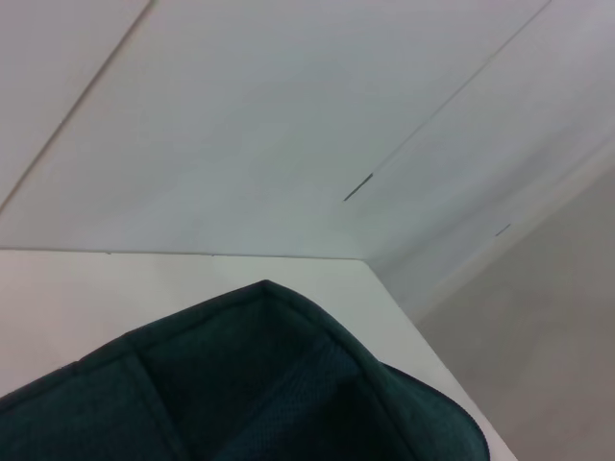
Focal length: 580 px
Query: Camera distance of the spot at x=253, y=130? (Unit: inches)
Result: 17.4 inches
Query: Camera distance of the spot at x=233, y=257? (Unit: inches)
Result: 23.9 inches
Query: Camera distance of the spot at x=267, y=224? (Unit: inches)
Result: 23.3 inches
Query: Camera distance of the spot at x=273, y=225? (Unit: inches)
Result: 23.7 inches
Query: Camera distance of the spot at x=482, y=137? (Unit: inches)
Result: 28.9 inches
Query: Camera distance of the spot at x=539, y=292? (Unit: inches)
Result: 60.3 inches
